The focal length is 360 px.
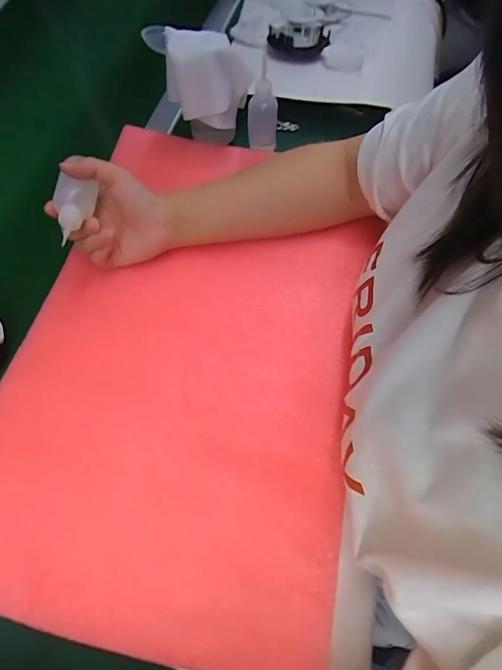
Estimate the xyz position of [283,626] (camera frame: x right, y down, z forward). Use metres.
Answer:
(0.024, 0.219, 0.273)

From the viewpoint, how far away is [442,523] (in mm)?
187

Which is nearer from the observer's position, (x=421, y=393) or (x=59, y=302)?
(x=421, y=393)

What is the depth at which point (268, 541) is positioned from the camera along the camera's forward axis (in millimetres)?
299

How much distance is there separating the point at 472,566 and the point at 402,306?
0.532 feet

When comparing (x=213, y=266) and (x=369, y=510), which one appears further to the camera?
(x=213, y=266)

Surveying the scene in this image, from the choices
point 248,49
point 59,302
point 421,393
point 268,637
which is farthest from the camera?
point 248,49

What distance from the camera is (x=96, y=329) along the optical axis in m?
0.379

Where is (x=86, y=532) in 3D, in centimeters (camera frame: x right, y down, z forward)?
(-13.8, 16.7, 30.6)

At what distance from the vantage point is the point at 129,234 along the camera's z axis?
38.2cm

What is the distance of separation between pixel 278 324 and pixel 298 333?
0.023m

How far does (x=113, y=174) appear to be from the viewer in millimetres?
351

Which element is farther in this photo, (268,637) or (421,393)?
(268,637)

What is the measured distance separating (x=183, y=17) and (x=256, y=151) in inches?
10.96

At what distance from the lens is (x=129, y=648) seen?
27.3cm

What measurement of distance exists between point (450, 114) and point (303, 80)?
13.10 inches

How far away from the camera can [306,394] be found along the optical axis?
34.5 centimetres

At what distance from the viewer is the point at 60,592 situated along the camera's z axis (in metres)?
0.286

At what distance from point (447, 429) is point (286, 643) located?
204 mm

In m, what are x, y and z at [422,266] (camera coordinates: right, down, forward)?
(0.115, -0.046, 0.243)

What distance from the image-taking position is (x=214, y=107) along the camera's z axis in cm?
56.6

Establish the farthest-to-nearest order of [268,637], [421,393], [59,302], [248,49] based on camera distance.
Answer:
1. [248,49]
2. [59,302]
3. [268,637]
4. [421,393]

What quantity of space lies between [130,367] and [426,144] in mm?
337
